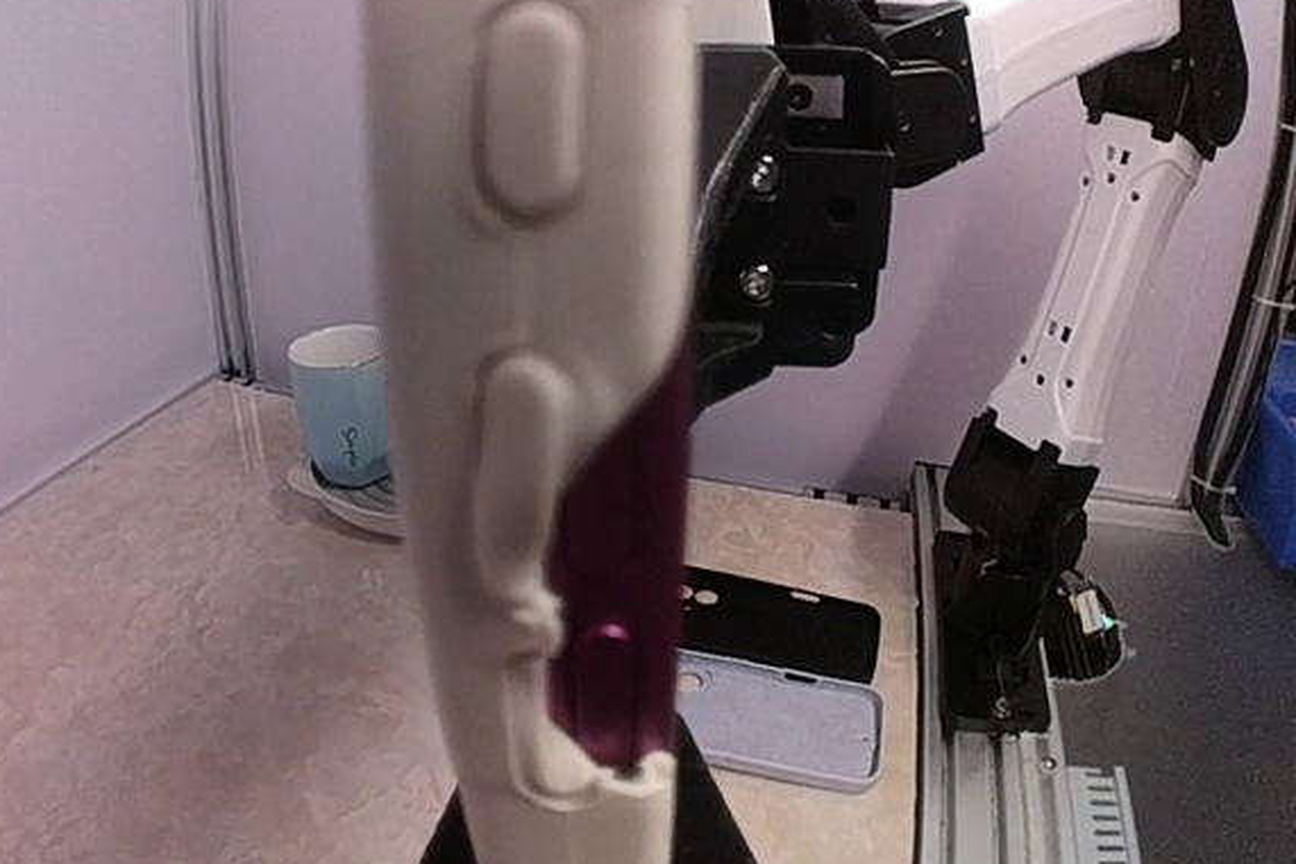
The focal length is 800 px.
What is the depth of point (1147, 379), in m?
0.57
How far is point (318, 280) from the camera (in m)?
0.82
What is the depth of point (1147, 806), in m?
0.31
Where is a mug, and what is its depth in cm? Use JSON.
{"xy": [339, 375], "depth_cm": 55.8}
